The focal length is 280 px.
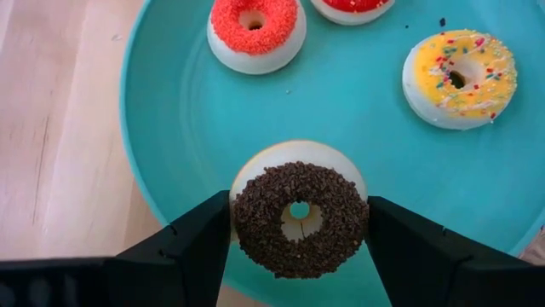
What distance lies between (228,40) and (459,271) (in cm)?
12.1

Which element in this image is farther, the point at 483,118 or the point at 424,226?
the point at 483,118

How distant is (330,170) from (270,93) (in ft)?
0.226

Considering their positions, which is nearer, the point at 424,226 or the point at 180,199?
the point at 424,226

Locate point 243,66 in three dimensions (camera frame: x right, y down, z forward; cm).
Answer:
(-1.5, -4.3, 13.4)

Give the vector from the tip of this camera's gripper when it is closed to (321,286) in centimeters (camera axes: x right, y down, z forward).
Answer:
(0.9, 3.5, 0.4)

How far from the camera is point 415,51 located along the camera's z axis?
0.131 m

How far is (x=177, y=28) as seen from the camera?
0.455 feet

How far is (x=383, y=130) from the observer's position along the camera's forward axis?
139mm

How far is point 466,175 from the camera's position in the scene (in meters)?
0.131

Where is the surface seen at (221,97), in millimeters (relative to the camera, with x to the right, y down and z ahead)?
(-27, -30, 143)

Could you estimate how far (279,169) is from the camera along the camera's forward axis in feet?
0.291

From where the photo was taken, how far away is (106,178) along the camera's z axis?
0.140 m

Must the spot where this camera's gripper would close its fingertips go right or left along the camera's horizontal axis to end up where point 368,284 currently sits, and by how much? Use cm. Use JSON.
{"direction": "right", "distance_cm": 2.9}

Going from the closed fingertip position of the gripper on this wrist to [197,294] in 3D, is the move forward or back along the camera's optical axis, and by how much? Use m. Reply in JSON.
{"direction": "back", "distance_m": 0.039}

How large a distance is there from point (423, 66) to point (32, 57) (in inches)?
8.13

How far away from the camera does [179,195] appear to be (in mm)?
123

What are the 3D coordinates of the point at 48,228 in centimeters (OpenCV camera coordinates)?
(-11.4, 3.6, 13.7)

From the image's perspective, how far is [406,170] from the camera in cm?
13.4

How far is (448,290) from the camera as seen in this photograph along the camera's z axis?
0.061 m

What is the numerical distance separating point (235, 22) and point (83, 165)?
4.18 inches

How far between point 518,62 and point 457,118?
0.046 m

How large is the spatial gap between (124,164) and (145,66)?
0.166 ft

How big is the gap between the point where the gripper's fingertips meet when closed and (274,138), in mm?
42

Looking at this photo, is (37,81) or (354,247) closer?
(354,247)
